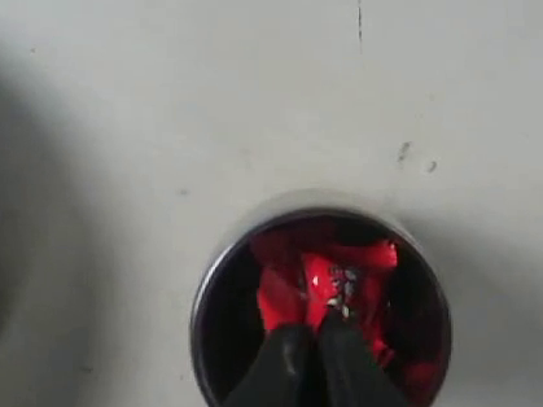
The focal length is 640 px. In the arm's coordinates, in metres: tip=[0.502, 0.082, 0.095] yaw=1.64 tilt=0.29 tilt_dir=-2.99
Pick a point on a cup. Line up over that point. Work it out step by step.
Cup: at (202, 303)
Where the gripper would land: (320, 265)
Gap right in the picture ≈ -0.029 m
Gap up in the picture ≈ 0.002 m
Picture right, in the arm's axes = (cos(yaw), sin(yaw)) = (cos(1.64), sin(1.64)) = (-0.069, 0.998)
Picture up, in the arm's axes = (-sin(yaw), cos(yaw)) = (-0.998, -0.069)
Move = gap right × picture right + gap up × picture up = -0.029 × (-0.069, 0.998) + 0.002 × (-0.998, -0.069) = (0.000, -0.029) m
New position = tip + move = (0.502, 0.082) + (0.000, -0.029) = (0.502, 0.053) m
Distance to move = √(0.000² + (-0.029)²) = 0.029 m
Lined up to begin with (within 0.02 m)? 0.029 ≥ 0.02, so no
